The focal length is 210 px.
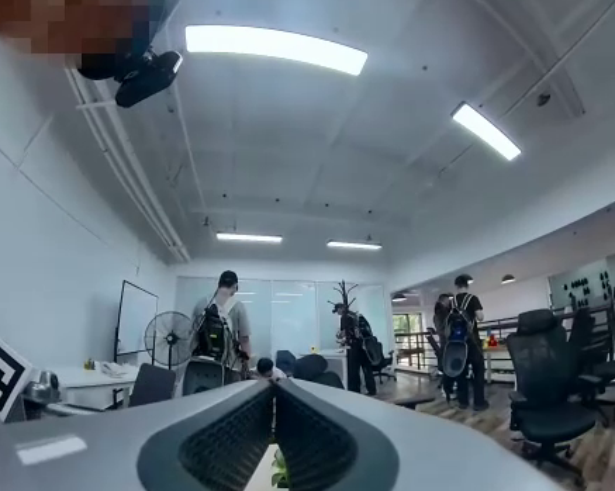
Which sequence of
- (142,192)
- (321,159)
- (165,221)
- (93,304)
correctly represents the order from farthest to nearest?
(321,159), (165,221), (142,192), (93,304)

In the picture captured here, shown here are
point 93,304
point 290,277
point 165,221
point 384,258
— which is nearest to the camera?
point 93,304

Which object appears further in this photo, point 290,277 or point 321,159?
point 290,277

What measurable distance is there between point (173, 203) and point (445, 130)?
4727 mm

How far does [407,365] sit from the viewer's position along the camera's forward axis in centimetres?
483.1

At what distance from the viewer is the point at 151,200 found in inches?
89.81

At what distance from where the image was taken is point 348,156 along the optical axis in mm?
3352

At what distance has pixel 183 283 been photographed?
4.11 meters

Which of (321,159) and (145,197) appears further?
(321,159)

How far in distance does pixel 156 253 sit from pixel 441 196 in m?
6.01

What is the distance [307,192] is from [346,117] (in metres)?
1.71

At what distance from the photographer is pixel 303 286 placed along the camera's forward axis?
16.235 ft

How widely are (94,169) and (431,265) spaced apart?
6.04m

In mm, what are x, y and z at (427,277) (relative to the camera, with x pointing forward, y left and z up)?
(4543, -2720, -667)

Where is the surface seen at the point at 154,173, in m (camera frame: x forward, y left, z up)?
(3.011, 2.519, 1.295)

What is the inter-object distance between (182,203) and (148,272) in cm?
150.0

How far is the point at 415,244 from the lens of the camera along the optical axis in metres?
4.93

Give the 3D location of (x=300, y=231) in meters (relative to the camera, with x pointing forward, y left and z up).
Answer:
(5.215, 0.167, 0.347)

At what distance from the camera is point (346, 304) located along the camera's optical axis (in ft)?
7.77

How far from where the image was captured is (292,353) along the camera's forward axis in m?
3.93

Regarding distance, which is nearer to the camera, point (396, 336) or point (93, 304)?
point (93, 304)

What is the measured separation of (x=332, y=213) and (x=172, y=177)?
125.05 inches

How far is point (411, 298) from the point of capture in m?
5.59
